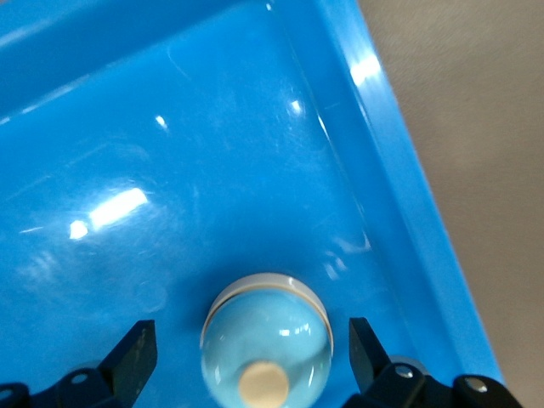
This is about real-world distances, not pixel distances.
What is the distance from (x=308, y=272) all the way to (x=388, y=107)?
0.281 ft

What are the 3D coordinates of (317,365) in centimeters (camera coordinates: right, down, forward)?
(1.9, 6.9, 14.0)

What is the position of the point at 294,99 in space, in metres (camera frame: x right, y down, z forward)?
(0.010, -0.050, 0.154)

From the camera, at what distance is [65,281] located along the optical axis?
165 millimetres

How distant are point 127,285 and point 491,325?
192 millimetres

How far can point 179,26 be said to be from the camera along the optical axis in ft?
0.485

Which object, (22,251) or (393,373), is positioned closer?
(393,373)

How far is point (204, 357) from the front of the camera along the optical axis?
14.8cm

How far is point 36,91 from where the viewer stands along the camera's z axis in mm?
149

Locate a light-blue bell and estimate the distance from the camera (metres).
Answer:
[266,340], 0.133 metres

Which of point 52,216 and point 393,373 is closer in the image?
point 393,373

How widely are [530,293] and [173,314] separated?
0.616ft

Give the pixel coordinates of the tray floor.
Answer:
(170, 170)

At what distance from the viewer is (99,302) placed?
0.549ft

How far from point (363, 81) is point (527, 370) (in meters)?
0.180

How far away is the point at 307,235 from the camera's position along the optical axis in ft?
0.536

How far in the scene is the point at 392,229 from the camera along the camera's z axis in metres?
0.143

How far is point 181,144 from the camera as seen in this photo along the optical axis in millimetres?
157
